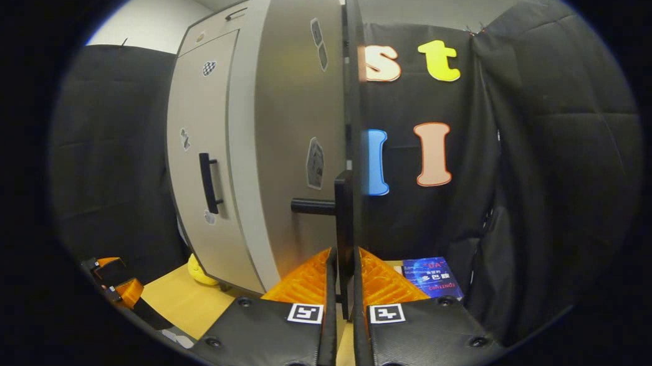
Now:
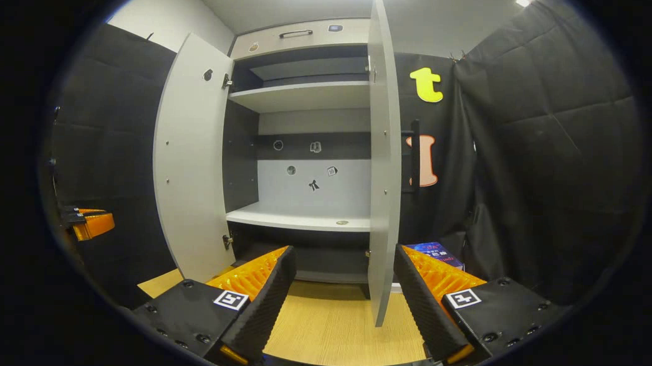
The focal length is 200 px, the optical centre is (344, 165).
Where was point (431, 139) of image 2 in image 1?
[445, 128]
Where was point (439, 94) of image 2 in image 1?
[456, 72]
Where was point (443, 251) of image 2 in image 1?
[445, 271]
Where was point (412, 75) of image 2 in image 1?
[420, 48]
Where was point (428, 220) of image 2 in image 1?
[436, 224]
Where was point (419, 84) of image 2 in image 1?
[429, 60]
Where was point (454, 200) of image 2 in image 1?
[471, 200]
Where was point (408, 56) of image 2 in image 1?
[415, 27]
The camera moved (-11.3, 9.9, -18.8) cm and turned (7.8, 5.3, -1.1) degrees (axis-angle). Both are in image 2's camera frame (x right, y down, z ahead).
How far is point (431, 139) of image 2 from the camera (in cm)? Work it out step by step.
Match in image 1: (445, 128)
Lens distortion: too large to triangulate
Depth by eye ≈ 111.5 cm
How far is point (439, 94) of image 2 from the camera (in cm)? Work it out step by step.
Match in image 1: (456, 72)
Lens distortion: too large to triangulate
Depth by eye ≈ 114.0 cm
